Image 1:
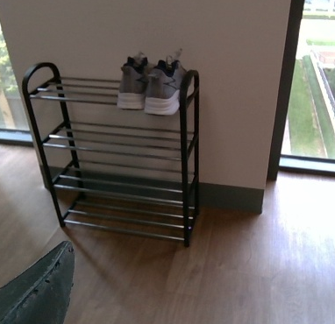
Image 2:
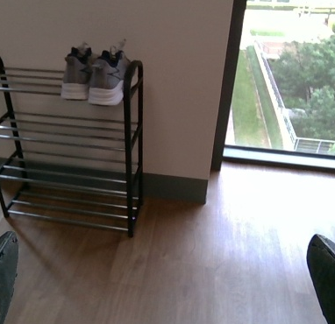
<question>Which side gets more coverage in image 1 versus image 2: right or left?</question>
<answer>left</answer>
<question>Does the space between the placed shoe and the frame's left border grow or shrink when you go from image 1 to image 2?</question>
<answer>shrink</answer>
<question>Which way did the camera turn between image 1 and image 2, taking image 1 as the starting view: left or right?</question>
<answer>right</answer>
